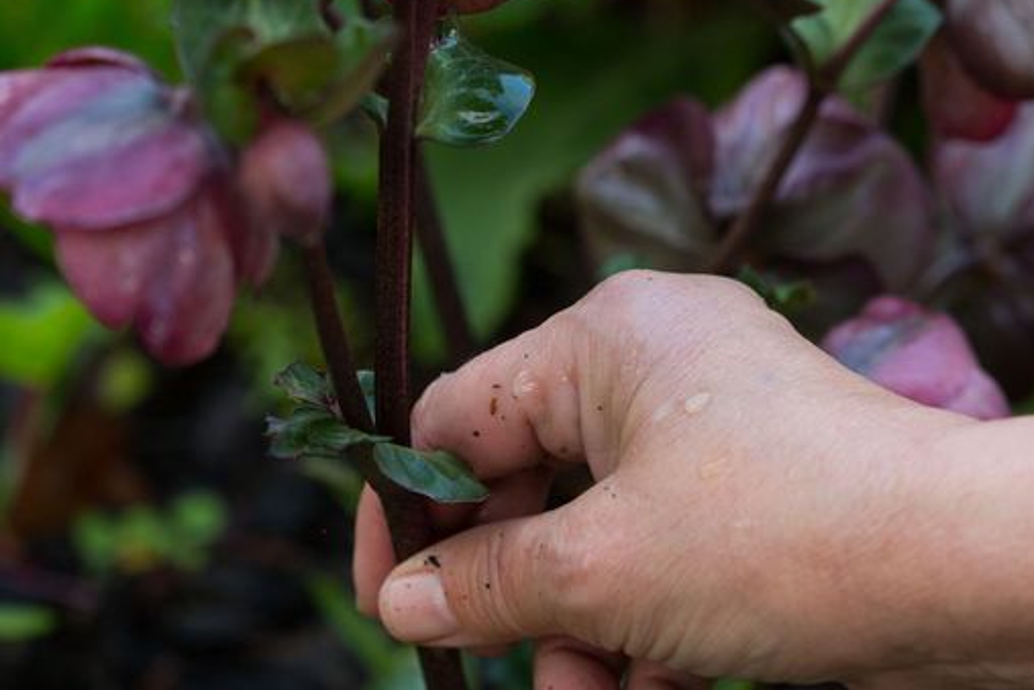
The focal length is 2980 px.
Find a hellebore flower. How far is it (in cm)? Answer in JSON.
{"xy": [725, 168], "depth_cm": 76.8}
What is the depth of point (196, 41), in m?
0.542
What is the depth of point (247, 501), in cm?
108.3
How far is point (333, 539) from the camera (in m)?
1.035
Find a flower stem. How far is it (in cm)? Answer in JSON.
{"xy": [400, 395], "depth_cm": 61.8}
